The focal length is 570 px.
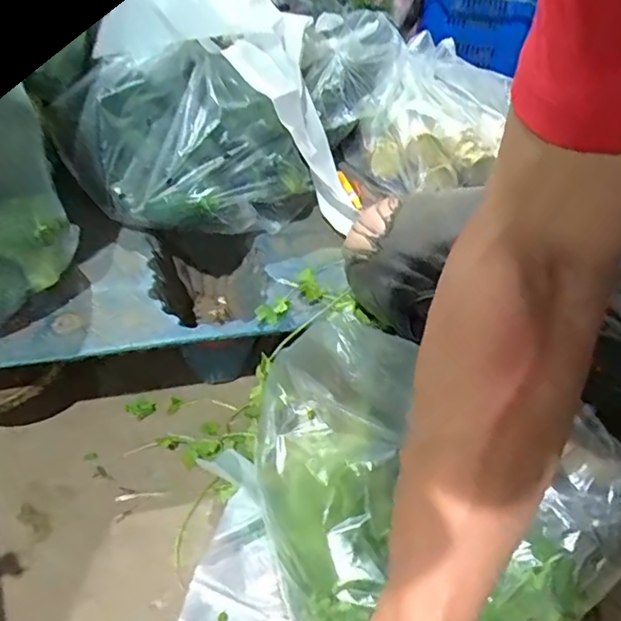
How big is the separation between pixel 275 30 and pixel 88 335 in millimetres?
479

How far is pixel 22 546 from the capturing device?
55.3 cm

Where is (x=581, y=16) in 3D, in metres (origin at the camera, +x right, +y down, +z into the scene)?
(0.117, -0.127, 0.245)

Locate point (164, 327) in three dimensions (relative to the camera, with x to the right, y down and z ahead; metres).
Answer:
(-0.152, 0.018, 0.591)

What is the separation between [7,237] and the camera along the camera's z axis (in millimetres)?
519

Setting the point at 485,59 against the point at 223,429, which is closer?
the point at 223,429

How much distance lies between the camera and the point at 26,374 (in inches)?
22.57

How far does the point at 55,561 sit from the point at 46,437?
14.5 centimetres

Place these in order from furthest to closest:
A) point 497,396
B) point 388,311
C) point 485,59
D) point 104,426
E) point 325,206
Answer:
point 485,59 → point 325,206 → point 104,426 → point 388,311 → point 497,396

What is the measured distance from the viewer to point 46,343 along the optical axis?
56.0 cm

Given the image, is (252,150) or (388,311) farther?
(252,150)

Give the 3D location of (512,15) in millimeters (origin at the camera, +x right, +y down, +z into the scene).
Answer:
(434, -636, 1222)

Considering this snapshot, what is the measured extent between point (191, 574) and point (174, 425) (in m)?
0.176

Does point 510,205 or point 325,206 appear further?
point 325,206

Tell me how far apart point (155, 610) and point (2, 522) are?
18.7 centimetres

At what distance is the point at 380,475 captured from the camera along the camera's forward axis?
1.548ft

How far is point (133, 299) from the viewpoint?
0.620 m

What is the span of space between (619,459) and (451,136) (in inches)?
18.97

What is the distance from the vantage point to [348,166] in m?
0.852

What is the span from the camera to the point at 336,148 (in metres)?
0.826

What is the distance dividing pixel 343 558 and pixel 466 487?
190 mm

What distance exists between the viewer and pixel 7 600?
1.709 feet

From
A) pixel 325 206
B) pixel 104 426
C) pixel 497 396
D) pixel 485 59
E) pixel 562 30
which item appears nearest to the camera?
pixel 562 30
